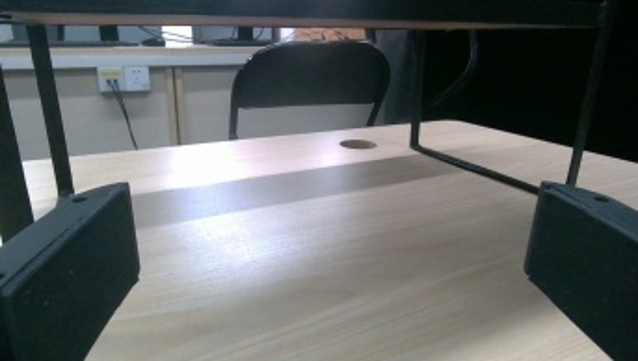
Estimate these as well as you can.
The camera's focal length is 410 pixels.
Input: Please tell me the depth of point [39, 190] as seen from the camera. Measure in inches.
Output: 14.0 inches.
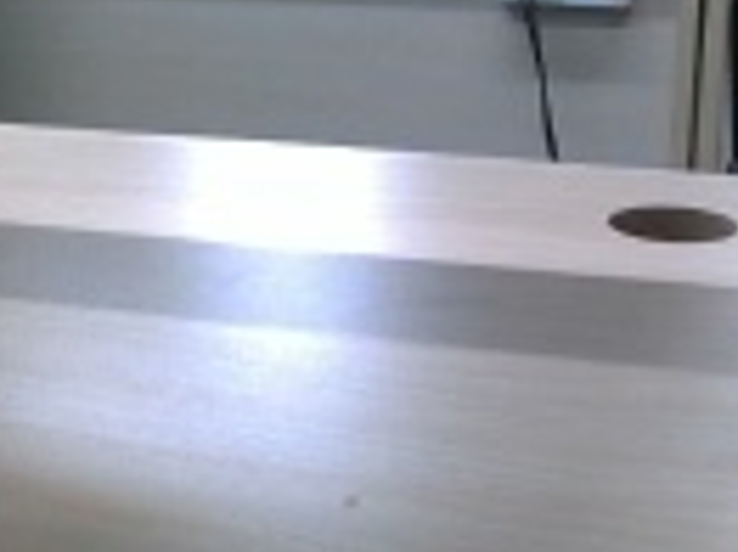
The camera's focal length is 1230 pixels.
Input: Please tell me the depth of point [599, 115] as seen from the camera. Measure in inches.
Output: 64.9 inches.
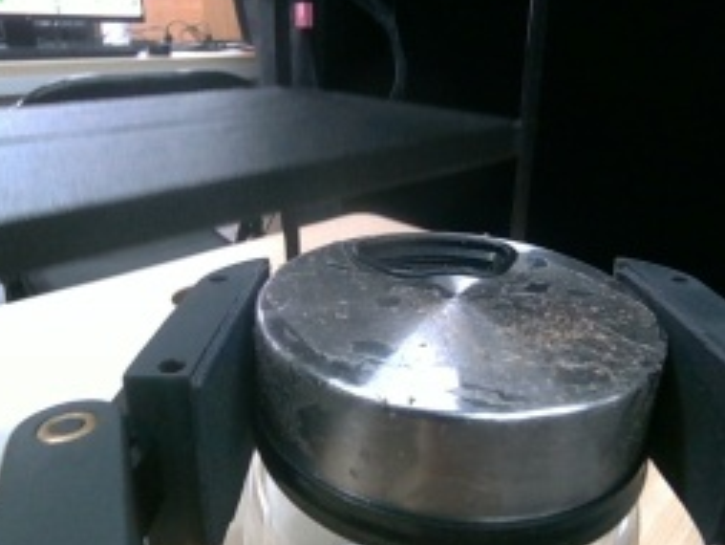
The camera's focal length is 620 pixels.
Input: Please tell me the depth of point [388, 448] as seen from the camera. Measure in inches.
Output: 2.7 inches.
